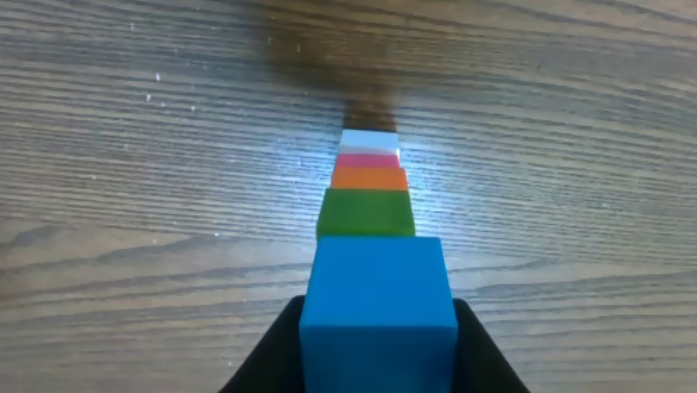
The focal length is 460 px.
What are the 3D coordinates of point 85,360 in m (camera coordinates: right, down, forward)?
(-0.152, 0.095, 0.275)

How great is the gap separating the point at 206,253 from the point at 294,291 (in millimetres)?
50

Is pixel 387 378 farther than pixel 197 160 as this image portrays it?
No

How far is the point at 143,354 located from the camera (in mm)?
272

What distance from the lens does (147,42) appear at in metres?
0.207

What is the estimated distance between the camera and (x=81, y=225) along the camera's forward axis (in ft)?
0.796

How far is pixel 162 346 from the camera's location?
26.9cm

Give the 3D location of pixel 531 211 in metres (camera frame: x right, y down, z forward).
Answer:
(0.093, 0.008, 0.225)

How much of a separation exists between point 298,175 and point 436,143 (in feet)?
0.226

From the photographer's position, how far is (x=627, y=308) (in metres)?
0.243

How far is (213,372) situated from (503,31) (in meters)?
0.243

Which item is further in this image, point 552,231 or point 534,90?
point 552,231

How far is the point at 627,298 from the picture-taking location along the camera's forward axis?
0.790ft

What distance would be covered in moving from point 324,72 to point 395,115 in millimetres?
38

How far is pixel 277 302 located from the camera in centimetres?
25.3

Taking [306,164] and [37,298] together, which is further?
[37,298]

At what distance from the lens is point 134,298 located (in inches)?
10.13

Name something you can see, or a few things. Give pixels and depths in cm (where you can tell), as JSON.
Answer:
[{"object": "orange cube", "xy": [369, 176], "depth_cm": 15.7}, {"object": "blue cube", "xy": [377, 308], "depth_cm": 8.1}, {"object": "green cube", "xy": [365, 213]}, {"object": "bottom cube", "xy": [369, 141], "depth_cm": 20.0}]
